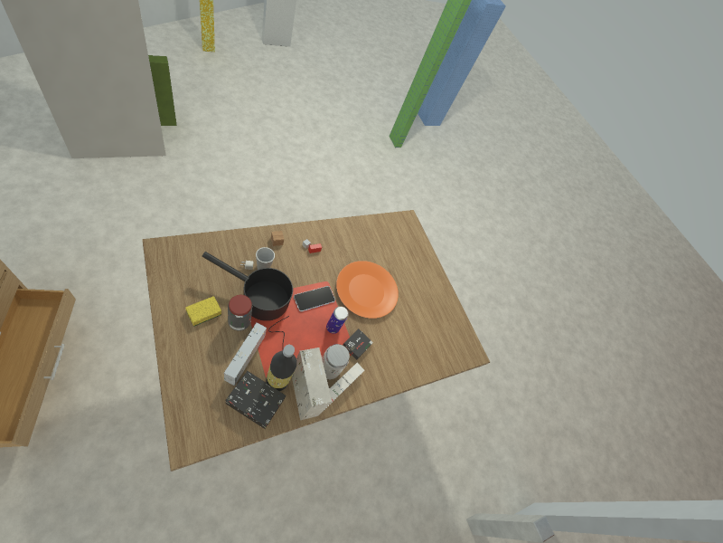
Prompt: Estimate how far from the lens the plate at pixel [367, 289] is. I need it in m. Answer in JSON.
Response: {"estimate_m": 1.56}

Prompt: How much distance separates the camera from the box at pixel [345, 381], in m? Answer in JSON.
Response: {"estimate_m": 1.29}

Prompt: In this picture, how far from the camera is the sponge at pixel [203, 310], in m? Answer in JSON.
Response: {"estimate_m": 1.29}

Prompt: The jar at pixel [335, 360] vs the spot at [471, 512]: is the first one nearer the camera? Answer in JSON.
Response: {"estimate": true}

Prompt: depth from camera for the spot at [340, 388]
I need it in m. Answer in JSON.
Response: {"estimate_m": 1.27}

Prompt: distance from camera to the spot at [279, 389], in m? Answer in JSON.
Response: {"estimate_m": 1.24}

